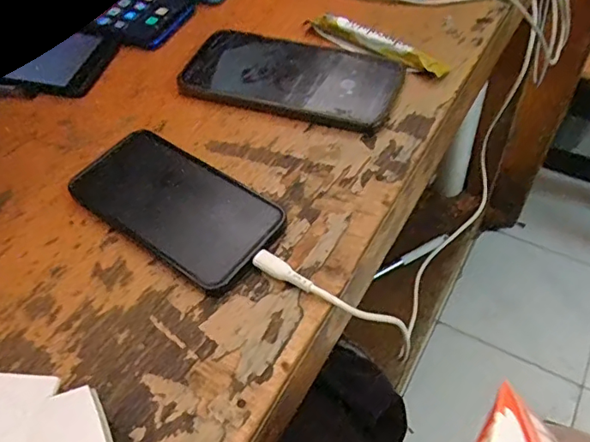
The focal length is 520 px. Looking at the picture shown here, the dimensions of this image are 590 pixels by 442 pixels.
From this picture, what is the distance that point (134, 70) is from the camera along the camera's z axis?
0.445m

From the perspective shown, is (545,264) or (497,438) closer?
(497,438)

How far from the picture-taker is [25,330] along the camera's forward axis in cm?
29.8

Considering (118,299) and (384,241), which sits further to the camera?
(384,241)

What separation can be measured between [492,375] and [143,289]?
0.880 metres

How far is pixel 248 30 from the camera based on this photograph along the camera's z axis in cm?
45.8

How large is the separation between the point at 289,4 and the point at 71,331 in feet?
1.104

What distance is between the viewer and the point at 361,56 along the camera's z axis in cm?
41.6

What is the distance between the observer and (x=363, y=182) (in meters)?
0.346

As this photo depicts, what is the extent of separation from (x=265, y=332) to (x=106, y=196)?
0.491ft

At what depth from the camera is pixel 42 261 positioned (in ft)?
1.078

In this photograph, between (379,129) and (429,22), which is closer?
(379,129)

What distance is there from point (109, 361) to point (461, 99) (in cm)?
30.4

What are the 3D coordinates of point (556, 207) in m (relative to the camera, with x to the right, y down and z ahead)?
(0.614, -0.031, 1.212)

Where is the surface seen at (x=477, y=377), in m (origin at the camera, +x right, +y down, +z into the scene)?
(0.355, 0.305, 1.006)

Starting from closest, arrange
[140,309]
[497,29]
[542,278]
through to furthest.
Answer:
1. [140,309]
2. [497,29]
3. [542,278]

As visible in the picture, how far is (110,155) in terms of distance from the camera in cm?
37.0

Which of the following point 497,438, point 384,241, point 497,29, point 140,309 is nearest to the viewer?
point 497,438

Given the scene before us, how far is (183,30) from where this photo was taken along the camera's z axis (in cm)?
46.6

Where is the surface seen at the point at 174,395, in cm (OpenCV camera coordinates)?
(-6.3, 9.1, 27.0)

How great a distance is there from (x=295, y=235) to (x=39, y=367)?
0.535 feet

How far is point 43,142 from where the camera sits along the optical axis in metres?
0.387

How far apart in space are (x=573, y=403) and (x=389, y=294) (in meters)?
0.389
